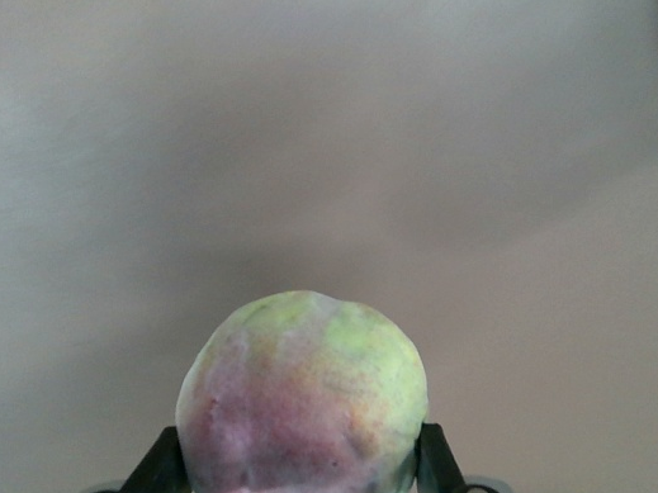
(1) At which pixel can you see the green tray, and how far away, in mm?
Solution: No green tray in view.
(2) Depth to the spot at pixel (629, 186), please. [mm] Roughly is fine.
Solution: Approximately 259 mm.
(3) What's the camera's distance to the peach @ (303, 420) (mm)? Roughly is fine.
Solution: Approximately 122 mm.
